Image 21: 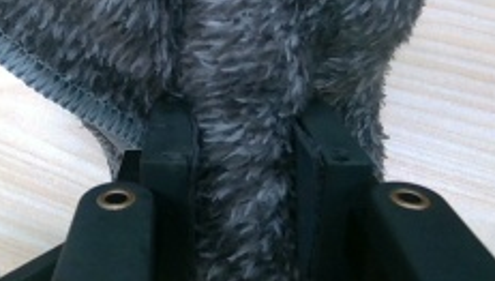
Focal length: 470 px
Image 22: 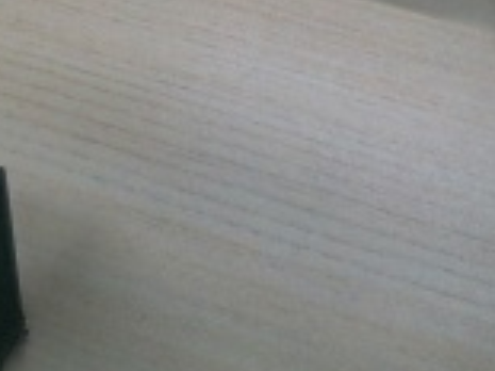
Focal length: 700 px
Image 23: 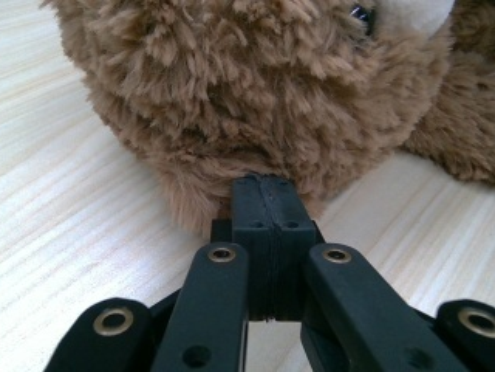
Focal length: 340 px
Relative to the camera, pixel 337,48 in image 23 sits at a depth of 8.6cm.
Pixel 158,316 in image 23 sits 6.3cm from the camera.
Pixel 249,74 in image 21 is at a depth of 8.7cm.
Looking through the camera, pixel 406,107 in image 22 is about 11.4cm away.
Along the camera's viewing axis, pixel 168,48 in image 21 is 8.8cm out.
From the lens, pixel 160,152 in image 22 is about 11.2cm away.
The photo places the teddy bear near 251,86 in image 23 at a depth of 9.0cm.
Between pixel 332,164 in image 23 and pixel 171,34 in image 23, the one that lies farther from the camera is pixel 332,164 in image 23.
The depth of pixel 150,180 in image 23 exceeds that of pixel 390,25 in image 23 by 5.7cm.
